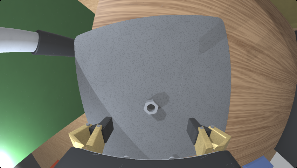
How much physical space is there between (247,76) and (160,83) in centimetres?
23.8

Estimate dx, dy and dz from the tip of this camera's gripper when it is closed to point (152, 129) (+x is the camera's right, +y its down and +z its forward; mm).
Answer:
(8, 46, 89)

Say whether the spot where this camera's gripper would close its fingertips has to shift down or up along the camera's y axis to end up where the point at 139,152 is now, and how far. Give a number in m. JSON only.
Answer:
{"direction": "down", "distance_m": 0.126}

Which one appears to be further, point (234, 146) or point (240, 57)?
point (234, 146)

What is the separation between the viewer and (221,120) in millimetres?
210

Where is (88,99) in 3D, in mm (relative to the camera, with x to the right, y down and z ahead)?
(-142, 38, 221)

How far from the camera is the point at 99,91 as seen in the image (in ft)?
0.71

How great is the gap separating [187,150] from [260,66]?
0.32 metres

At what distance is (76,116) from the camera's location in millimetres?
604

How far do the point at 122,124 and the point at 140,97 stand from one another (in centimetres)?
7.8

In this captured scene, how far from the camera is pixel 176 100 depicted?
8.20 inches

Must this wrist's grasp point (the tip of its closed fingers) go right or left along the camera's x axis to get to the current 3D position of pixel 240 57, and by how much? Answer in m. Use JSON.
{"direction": "right", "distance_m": 0.222}

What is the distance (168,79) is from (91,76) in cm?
16.5

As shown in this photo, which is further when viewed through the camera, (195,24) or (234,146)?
(234,146)

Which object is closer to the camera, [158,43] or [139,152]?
[158,43]

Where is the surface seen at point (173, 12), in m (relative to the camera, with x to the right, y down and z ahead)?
(0.053, -0.149, 0.180)

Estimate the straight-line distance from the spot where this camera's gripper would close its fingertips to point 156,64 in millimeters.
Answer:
115

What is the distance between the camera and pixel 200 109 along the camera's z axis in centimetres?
20.9

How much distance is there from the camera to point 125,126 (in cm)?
22.5

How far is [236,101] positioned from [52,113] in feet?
2.52

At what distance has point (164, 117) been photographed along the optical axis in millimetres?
216

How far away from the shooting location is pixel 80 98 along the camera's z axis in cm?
65.3

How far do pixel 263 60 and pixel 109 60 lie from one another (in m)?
0.43

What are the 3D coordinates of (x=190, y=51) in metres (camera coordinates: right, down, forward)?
(0.082, -0.065, 0.191)

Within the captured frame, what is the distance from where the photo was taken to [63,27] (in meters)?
0.38
